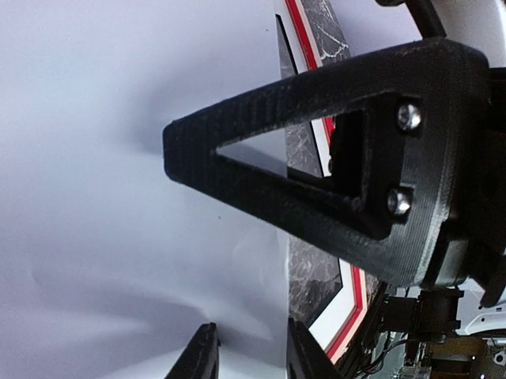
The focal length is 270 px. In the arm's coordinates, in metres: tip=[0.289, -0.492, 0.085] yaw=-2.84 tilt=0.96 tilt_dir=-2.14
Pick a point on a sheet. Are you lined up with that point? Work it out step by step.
Sheet: pixel (120, 258)
Where the gripper would land, going straight down: (165, 301)
Gap right in the picture ≈ -0.025 m
Gap up in the picture ≈ 0.025 m
Picture right, in the arm's axes = (cos(yaw), sin(yaw)) = (cos(-2.84), sin(-2.84)) = (-0.955, -0.297)
Picture up, in the arm's axes = (-sin(yaw), cos(yaw)) = (0.297, -0.955)
Move = gap right × picture right + gap up × picture up = -0.025 × (-0.955, -0.297) + 0.025 × (0.297, -0.955) = (0.031, -0.016) m
Goal = tip + move = (0.289, -0.492) + (0.031, -0.016) = (0.320, -0.508) m
Distance to move = √(0.031² + (-0.016)²) = 0.035 m
Lined up (within 0.02 m)? 0.035 ≥ 0.02, so no
